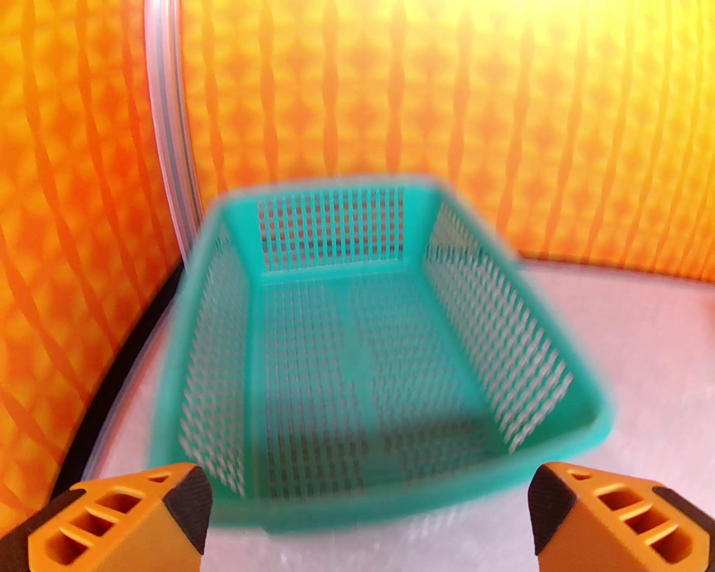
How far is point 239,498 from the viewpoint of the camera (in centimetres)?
22.1

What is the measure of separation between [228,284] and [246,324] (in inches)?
1.86

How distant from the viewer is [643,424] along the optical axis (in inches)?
10.46

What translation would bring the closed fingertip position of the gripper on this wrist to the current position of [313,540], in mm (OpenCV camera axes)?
(-26, 118, 120)

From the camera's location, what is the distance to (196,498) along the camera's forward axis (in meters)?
0.083

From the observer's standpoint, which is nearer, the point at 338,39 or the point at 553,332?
the point at 553,332

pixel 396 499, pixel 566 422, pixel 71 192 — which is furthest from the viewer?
pixel 71 192

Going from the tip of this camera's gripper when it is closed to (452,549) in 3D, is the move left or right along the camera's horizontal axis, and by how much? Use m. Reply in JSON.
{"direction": "right", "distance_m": 0.068}

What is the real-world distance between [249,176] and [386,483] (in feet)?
1.300

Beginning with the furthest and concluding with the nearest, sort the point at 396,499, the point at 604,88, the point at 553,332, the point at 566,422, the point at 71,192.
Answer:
the point at 604,88
the point at 71,192
the point at 553,332
the point at 566,422
the point at 396,499

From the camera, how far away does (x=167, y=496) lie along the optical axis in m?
0.068

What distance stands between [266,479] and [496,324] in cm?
21.6

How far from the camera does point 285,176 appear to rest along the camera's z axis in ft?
1.499

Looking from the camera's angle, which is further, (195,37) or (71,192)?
(195,37)

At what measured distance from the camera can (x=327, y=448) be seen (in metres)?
0.271

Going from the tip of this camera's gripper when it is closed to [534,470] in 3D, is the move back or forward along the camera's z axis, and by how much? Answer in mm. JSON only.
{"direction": "forward", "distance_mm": 60}

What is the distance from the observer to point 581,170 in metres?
0.408

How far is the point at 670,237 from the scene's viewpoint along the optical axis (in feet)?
1.436

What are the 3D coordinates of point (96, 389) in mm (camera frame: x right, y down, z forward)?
(-276, 94, 306)

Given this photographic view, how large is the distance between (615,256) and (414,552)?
51.0 cm

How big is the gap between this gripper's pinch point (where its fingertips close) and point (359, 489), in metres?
0.178

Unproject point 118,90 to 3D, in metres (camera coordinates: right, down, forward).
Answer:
(-0.260, -0.225, 0.283)

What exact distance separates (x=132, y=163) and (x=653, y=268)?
0.773m

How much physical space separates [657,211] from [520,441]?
450mm

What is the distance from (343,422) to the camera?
0.949ft

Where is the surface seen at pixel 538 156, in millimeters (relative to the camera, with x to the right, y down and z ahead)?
(226, -181, 408)
